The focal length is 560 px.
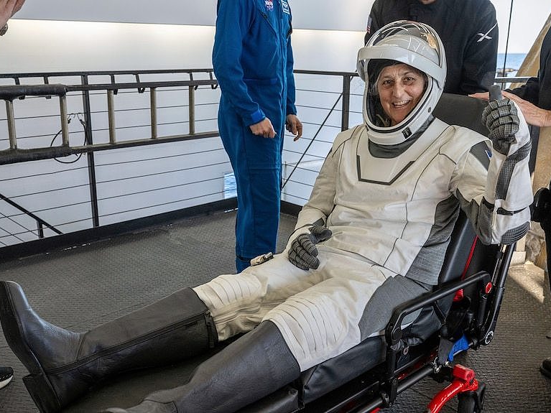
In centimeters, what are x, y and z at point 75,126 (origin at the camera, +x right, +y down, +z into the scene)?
(-179, -72, 504)

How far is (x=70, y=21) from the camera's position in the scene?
172 inches

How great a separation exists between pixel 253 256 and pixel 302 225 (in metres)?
0.71

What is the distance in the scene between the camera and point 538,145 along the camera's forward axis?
10.5 ft

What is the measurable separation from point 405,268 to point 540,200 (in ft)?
2.05

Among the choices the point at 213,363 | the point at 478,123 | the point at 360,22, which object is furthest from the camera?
the point at 360,22

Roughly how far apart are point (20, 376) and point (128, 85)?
6.13 feet

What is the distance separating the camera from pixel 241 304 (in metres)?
1.62

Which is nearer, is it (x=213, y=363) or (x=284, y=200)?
(x=213, y=363)

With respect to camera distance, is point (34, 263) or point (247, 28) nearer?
point (247, 28)

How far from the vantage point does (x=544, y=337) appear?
2.44 metres

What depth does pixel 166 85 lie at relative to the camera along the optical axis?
139 inches

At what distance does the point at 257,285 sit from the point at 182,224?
2.35 meters

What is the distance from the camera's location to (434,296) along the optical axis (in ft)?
4.80

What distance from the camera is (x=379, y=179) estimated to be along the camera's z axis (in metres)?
1.75

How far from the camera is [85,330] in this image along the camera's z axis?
2490mm

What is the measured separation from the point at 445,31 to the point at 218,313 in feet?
4.67

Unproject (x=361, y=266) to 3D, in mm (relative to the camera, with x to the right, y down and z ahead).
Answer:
(251, 176, 1631)

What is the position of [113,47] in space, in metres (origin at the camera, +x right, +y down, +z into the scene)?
(-1.42, -1.39, 4.93)

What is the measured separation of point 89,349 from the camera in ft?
4.64

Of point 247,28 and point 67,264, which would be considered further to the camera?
point 67,264

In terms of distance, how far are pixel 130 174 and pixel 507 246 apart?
176 inches

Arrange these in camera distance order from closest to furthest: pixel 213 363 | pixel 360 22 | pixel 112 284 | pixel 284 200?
pixel 213 363 < pixel 112 284 < pixel 284 200 < pixel 360 22
